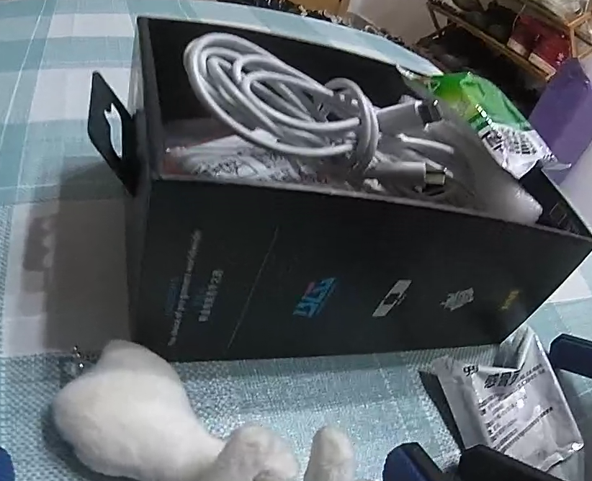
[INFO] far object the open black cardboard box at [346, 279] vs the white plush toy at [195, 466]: The open black cardboard box.
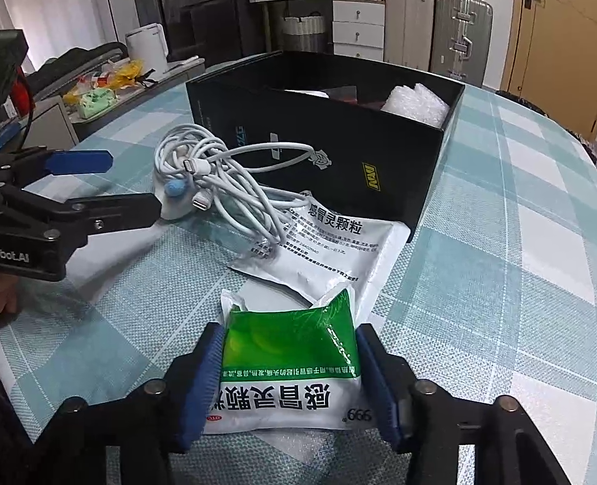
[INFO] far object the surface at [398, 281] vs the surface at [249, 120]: The surface at [249, 120].
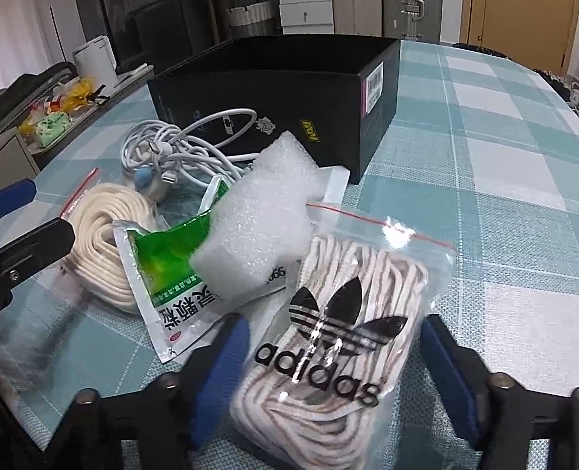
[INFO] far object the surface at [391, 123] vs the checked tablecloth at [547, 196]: The surface at [391, 123].
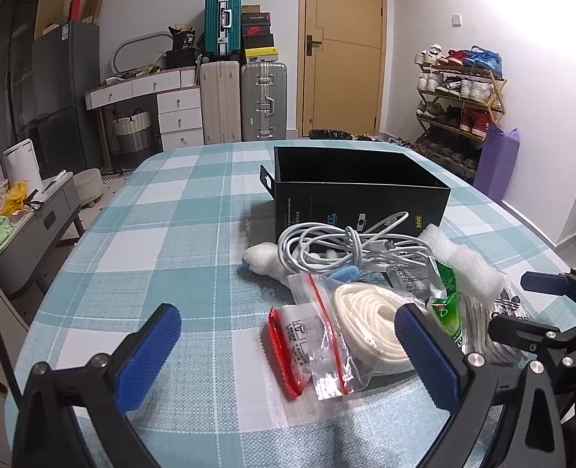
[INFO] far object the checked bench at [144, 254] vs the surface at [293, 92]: The surface at [293, 92].
